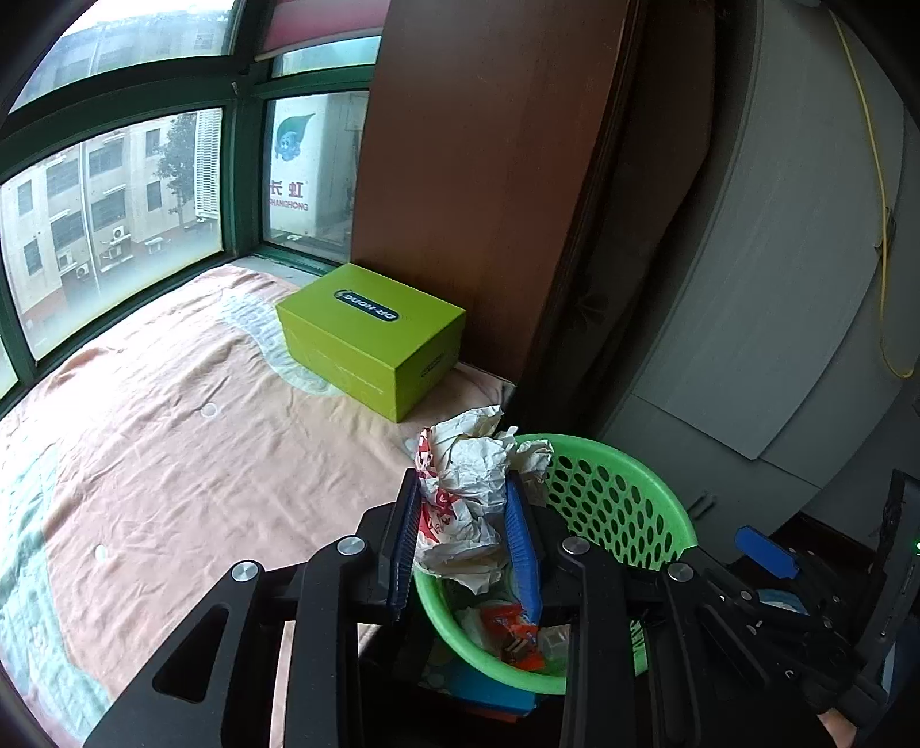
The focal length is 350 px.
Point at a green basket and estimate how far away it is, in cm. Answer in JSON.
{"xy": [608, 497], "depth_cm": 37.7}
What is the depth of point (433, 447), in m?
0.122
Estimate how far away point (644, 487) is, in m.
0.335
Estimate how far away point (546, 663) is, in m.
0.325
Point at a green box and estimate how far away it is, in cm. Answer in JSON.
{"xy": [375, 336], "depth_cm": 37.4}
